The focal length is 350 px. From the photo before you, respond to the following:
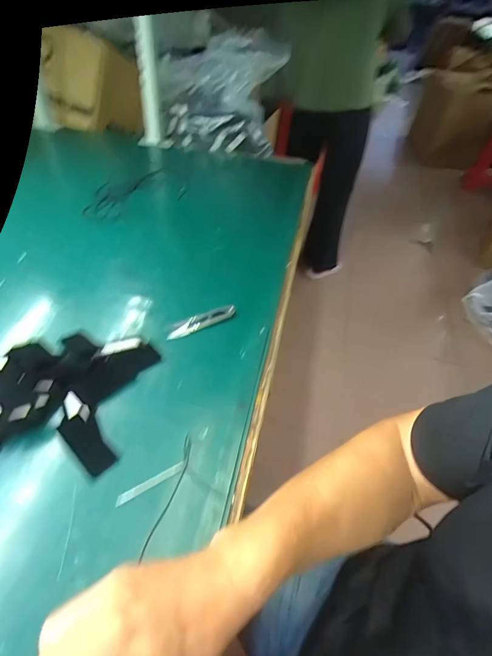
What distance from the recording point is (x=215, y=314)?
51.1 cm

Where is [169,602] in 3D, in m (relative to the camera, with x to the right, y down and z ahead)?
(-0.047, 0.169, 0.215)

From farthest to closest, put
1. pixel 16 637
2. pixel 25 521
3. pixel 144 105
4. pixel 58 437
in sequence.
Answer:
pixel 144 105 → pixel 58 437 → pixel 25 521 → pixel 16 637

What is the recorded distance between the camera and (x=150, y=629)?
0.205m

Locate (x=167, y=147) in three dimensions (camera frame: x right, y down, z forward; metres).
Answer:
(-0.206, -0.477, 0.923)

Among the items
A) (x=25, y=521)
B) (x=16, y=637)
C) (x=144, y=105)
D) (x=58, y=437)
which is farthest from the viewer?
(x=144, y=105)

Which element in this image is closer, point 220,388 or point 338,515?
point 338,515

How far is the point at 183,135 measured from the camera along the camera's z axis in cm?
93.1

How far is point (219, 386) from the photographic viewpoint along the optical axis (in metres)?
0.430

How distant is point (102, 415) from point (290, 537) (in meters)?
0.249

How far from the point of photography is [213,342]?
48.5 cm

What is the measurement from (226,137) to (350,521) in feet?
2.898

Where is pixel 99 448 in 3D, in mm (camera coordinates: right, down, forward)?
(-154, 127, 369)

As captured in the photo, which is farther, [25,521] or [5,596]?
[25,521]

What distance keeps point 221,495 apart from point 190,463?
0.150 ft

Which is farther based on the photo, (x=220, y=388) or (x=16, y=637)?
(x=220, y=388)

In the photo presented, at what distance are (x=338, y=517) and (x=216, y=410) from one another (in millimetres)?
171

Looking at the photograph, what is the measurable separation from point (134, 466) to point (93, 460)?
42 mm

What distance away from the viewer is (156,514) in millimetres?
332

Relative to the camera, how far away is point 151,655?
0.201 meters

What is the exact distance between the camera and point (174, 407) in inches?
15.87

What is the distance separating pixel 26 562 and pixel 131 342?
0.801 ft

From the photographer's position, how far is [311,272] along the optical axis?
5.932ft
